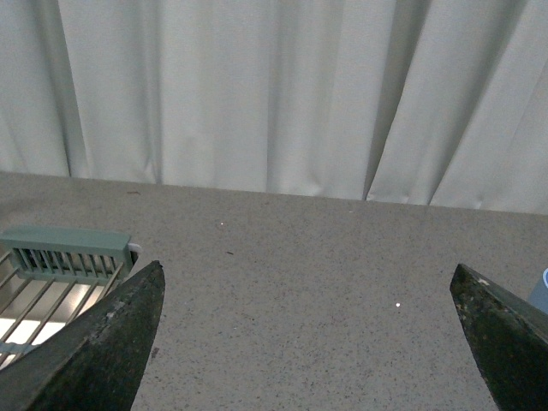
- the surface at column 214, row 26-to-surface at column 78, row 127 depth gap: 5 inches.
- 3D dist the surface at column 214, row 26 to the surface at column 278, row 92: 5 inches.
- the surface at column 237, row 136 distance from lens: 24 inches.
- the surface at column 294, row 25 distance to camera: 20 inches.
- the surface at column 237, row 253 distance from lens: 20 inches.
